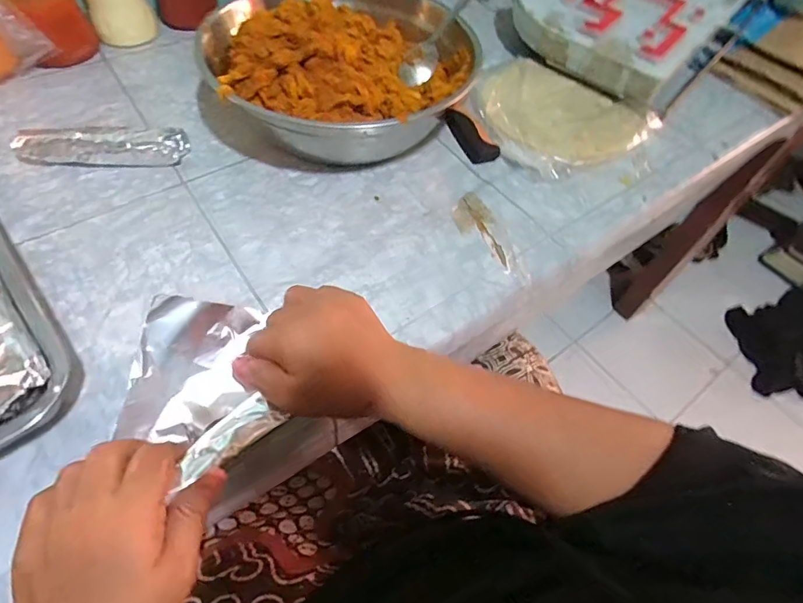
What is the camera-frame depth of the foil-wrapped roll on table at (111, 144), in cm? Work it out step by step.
Edge pixels: (10, 146), (189, 146)
Real span across the line of sight ≈ 18.1 cm
Apparent span = 189 - 10 = 179 px
Focal length ≈ 460 px
Distance from the camera = focal length · real span / apparent span = 460 · 18.1 / 179 = 46.5 cm
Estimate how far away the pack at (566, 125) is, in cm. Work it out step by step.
Edge pixels: (477, 82), (630, 150)
Real span across the line of sight ≈ 20.2 cm
Apparent span = √((630 - 477)² + (150 - 82)²) = 167 px
Distance from the camera = focal length · real span / apparent span = 460 · 20.2 / 167 = 55.6 cm
